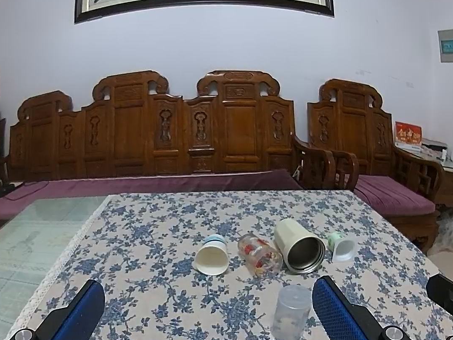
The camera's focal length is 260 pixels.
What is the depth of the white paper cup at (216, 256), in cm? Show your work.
Actual span: about 6.9 cm
Endpoints: (199, 248), (229, 263)
Span in the image = sqrt((229 - 199)^2 + (263 - 248)^2) = 34 px
Distance = focal length * actual span / span in the image = 260 * 6.9 / 34 = 52.8 cm
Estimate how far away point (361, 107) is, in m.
1.486
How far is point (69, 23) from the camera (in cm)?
130.7
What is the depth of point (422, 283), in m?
0.434
